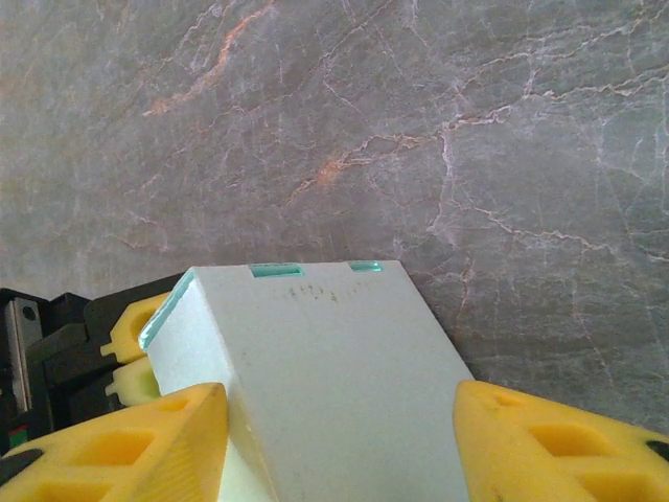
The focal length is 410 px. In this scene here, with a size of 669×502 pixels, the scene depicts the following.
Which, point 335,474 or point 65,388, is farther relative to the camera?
point 65,388

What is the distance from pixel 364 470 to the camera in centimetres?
9.7

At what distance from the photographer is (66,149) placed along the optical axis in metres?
0.40

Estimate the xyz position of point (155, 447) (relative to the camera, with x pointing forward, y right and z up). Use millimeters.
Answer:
(65, -29, -32)

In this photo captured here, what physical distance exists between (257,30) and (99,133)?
204mm

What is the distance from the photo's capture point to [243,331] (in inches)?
4.17

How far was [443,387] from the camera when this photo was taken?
0.443 feet

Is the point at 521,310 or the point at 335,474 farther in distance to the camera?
the point at 521,310

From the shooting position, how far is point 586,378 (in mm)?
140

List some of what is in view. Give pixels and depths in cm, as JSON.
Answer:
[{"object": "paper box", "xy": [324, 377], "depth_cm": 10.9}]

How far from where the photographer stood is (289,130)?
0.22 m

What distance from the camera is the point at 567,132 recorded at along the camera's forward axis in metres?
0.14

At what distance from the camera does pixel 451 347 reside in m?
0.16

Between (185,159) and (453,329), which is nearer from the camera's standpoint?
(453,329)

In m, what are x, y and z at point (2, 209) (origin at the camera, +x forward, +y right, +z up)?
(0.529, -0.440, 0.050)

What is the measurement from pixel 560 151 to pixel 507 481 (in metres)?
0.12

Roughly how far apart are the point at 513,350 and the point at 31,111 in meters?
0.54

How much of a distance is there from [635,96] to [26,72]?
56.9 centimetres
